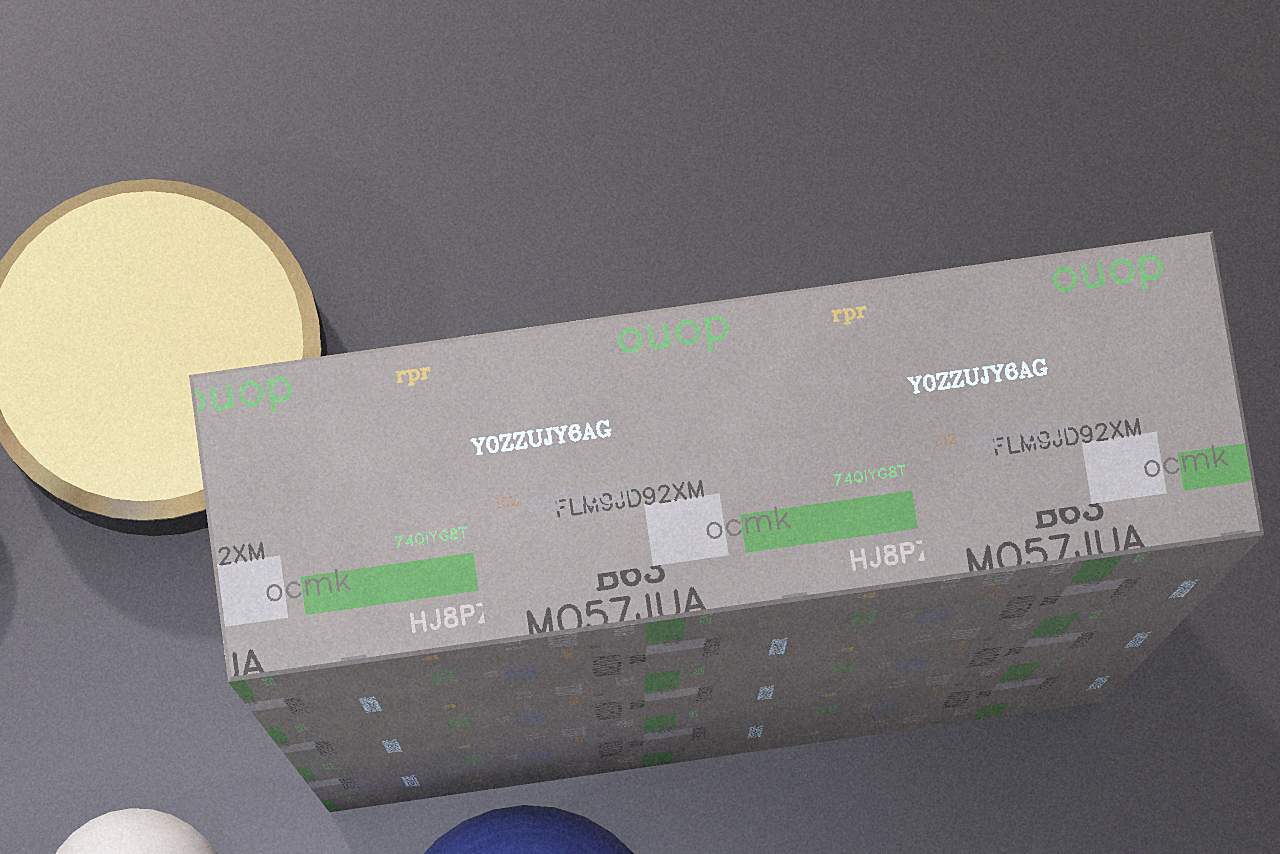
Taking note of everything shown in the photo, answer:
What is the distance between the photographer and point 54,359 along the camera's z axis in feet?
3.536

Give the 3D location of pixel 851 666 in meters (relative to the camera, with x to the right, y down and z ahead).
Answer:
(0.045, 0.051, 0.940)

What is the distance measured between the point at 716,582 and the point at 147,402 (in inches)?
11.46

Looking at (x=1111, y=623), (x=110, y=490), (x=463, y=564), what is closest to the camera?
(x=463, y=564)

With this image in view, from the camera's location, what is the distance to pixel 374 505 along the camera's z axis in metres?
0.822

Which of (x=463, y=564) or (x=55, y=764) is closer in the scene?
(x=463, y=564)

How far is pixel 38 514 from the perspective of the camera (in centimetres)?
110.7

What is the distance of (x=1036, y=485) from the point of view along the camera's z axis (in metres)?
0.823

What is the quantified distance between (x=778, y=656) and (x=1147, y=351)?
0.386 ft

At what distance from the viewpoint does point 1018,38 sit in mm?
1128

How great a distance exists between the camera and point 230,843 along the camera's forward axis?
3.585 ft

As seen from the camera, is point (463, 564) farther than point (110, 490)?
No

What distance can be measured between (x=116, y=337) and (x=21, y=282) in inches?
1.07

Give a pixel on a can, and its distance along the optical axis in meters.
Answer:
[135, 342], 1.079 meters

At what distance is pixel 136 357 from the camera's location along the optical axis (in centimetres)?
107.8

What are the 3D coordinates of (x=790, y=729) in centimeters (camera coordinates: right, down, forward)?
(3.6, 7.2, 105.4)

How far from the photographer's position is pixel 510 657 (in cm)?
84.1

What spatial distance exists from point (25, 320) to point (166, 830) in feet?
0.426
